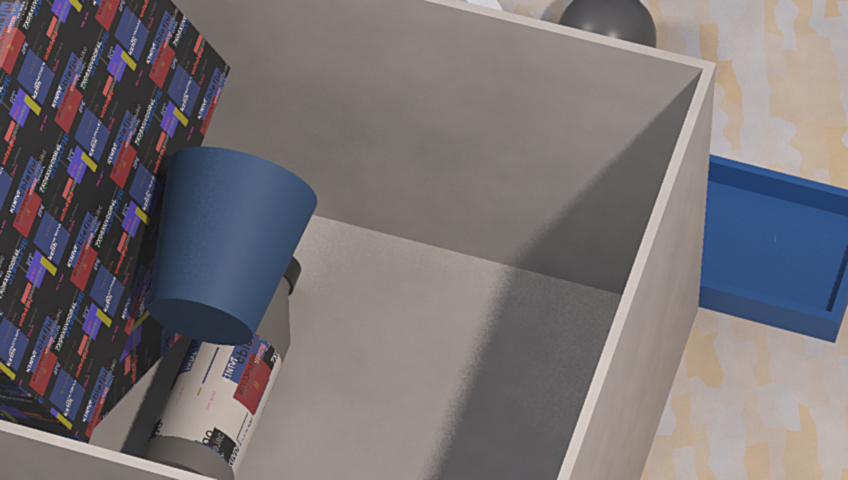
Q1. How far is the cup at (224, 242) from me, looking through this camera?
Options: 0.47 meters | 0.90 meters | 0.25 meters | 1.70 meters
A1. 1.70 meters

Q2. From this vantage point, how far off is the tray at (775, 249)?
Options: 4.08 meters | 8.66 meters | 1.93 meters | 18.35 meters
A2. 1.93 meters

Q3. i need the depth for the surface at (271, 314)
Options: 1.86 meters | 3.56 meters | 0.97 meters | 0.51 meters
A3. 1.86 meters

Q4. The bottle at (222, 395) is how far from the camera?
Options: 5.39 meters | 1.83 meters | 3.14 meters | 9.25 meters
A4. 1.83 meters

Q5. So which is further, the surface at (220, 225) or the surface at (824, 22)?
Options: the surface at (824, 22) | the surface at (220, 225)
A5. the surface at (824, 22)

